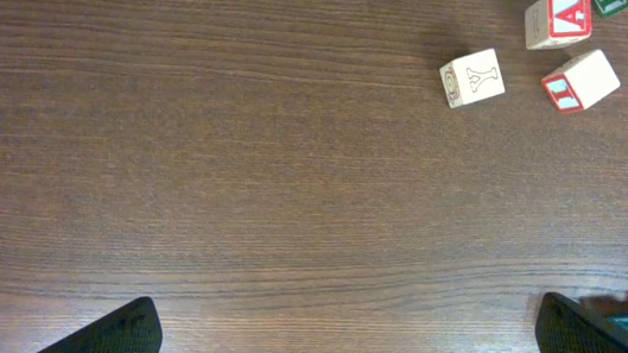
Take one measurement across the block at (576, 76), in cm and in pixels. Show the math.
Actual size ≈ 3.4 cm
Edges: (567, 62), (594, 102)
Size in pixels = sqrt((594 - 567)^2 + (102 - 62)^2) = 48 px
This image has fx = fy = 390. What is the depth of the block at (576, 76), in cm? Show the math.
Depth = focal length * actual size / size in pixels = 390 * 3.4 / 48 = 27.6 cm
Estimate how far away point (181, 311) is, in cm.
28.6
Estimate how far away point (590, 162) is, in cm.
29.9
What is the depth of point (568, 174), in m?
0.298
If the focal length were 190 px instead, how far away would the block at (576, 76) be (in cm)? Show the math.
Depth = focal length * actual size / size in pixels = 190 * 3.4 / 48 = 13.5 cm
